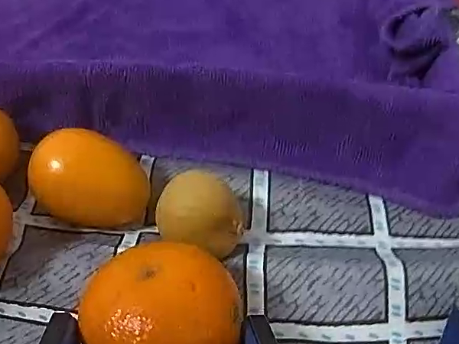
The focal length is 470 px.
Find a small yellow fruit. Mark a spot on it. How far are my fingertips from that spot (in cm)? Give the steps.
Where the fingertips would meet: at (163, 338), depth ≈ 12.9 cm
Small yellow fruit: at (199, 209), depth ≈ 13.8 cm
Ahead = object depth - fingertip depth = 13.8 - 12.9 = 0.9 cm
Right of the fingertips ≈ 1.1 cm
Down from the fingertips ≈ -3.6 cm
Total distance = √(ahead² + right² + down²) = √(0.9² + 1.1² + (-3.6)²) = 3.9 cm
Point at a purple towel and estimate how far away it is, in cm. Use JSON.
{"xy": [310, 54], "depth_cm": 21.7}
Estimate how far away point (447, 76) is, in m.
0.157
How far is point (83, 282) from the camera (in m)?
0.147
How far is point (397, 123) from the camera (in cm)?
14.5
